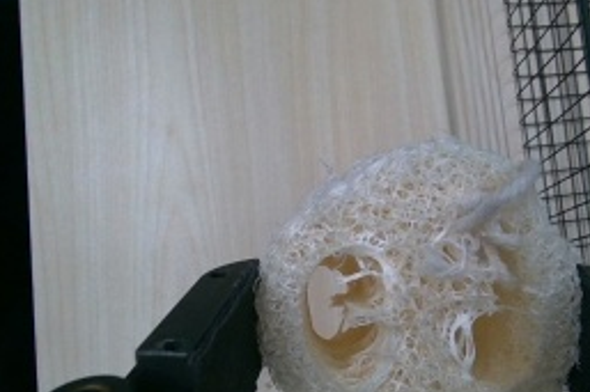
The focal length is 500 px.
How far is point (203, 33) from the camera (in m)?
0.253
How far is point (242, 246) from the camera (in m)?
0.243
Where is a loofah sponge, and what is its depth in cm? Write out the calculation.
Pixel: (418, 299)
Edge pixels: (271, 371), (559, 239)
Span in the image = sqrt((559 - 271)^2 + (371 - 239)^2) = 317 px
Actual span: about 5.6 cm
Distance from the camera = focal length * actual span / span in the image = 500 * 5.6 / 317 = 8.8 cm
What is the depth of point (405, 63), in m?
0.257
